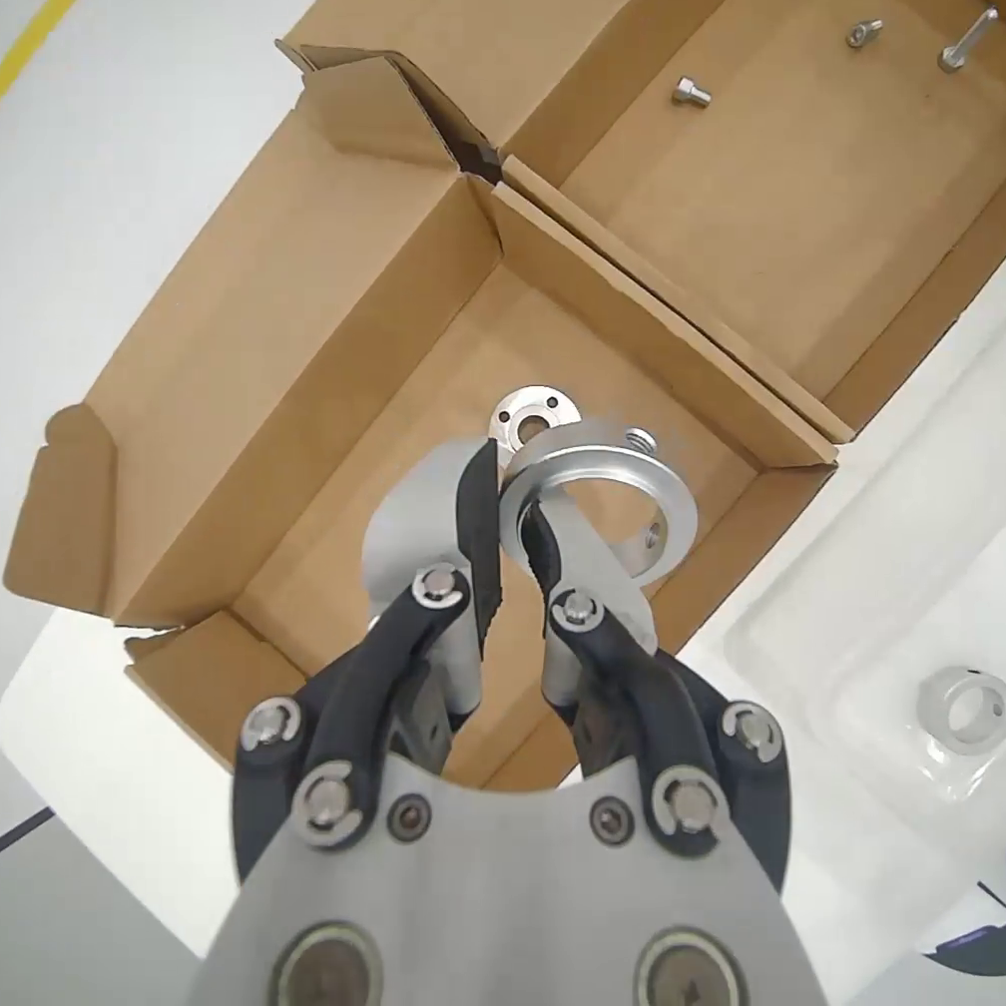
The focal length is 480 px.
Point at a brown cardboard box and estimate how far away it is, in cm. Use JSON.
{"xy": [352, 315], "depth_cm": 24.0}
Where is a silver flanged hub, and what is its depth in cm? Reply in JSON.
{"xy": [539, 407], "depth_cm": 27.9}
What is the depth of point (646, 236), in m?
0.28
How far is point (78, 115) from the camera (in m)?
1.07
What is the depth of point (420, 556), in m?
0.09
